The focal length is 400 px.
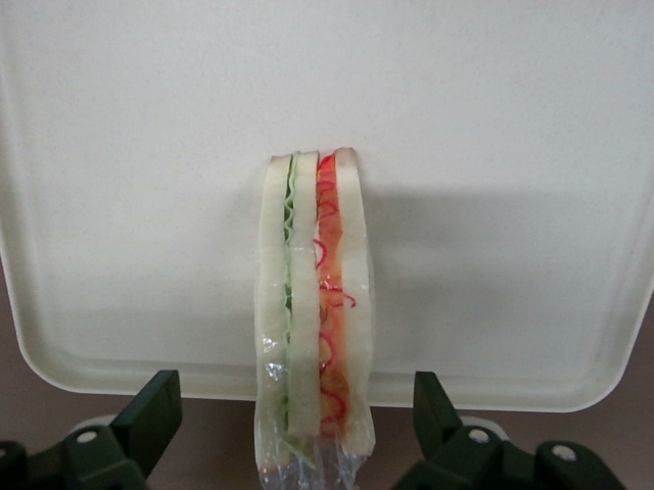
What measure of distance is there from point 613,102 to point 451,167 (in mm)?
89

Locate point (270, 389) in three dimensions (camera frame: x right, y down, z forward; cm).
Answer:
(-2.3, 5.4, 15.5)

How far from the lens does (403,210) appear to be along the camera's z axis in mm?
224

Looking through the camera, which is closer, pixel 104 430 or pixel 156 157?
pixel 104 430

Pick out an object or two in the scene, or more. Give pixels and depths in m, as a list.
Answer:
- tray (489, 153): 0.214 m
- sandwich (312, 305): 0.157 m

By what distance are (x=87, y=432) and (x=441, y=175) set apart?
19.2 cm

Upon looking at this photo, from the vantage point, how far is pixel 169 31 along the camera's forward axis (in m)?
0.194

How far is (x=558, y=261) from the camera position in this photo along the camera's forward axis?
0.768ft

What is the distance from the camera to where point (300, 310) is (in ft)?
0.513

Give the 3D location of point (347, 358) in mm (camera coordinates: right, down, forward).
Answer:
(7, 43, 157)

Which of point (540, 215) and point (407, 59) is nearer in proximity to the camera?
point (407, 59)

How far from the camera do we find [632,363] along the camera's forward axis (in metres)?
0.254

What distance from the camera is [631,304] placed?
0.238 m

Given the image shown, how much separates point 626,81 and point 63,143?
0.297m

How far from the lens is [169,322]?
0.245 metres

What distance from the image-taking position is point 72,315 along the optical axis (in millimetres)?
242

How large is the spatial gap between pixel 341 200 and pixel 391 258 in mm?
68

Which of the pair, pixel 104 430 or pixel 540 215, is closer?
pixel 104 430
